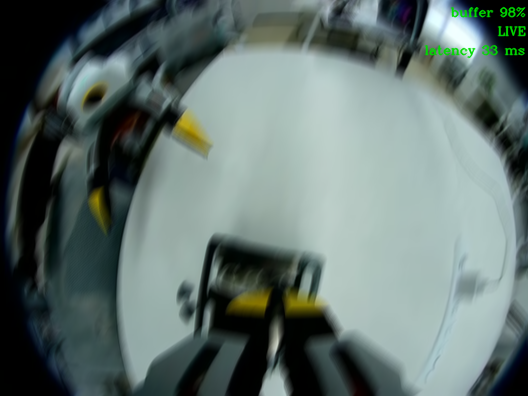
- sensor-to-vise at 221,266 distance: 15.3 centimetres.
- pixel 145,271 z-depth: 20.0 centimetres.
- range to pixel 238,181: 22.1 centimetres.
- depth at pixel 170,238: 20.9 centimetres.
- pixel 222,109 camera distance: 26.3 centimetres.
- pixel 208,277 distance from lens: 18.9 centimetres.
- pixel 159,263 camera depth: 20.1 centimetres.
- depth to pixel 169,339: 17.0 centimetres.
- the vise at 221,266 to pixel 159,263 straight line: 12.4 centimetres.
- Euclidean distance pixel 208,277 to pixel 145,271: 11.7 centimetres.
